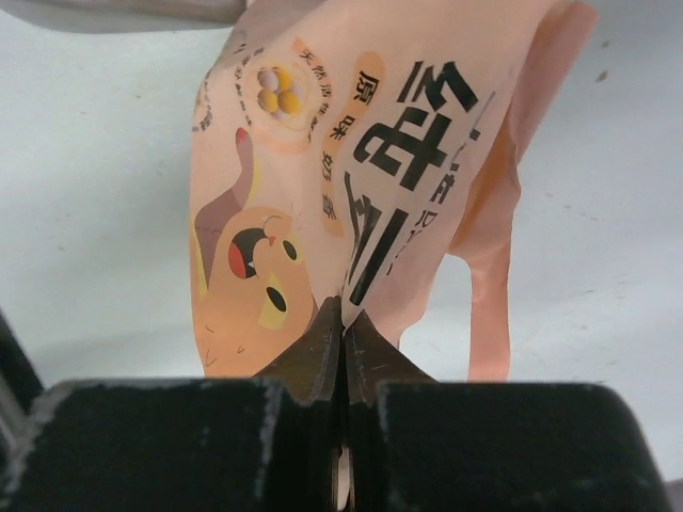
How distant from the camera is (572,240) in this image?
0.32m

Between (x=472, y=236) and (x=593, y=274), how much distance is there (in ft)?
0.40

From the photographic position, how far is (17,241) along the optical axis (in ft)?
0.89

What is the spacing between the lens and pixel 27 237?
27.0 cm

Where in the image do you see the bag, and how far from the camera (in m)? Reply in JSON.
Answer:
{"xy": [352, 139], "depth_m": 0.114}

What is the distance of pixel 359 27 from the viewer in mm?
112

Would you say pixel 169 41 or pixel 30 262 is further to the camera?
pixel 30 262

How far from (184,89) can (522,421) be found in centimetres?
26.6

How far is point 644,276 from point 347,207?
1.119 ft

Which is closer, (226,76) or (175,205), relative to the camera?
(226,76)

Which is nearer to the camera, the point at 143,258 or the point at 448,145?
the point at 448,145

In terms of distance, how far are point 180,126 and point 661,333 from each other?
0.43m

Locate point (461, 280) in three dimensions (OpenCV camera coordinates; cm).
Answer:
(9.0, 1.7, 32.5)

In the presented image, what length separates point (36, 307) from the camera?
291mm

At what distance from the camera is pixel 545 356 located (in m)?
0.37

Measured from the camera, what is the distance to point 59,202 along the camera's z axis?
0.866 ft

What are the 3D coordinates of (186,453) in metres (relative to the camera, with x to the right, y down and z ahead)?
(-0.012, 0.014, 0.031)

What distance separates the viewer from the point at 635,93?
0.28 m
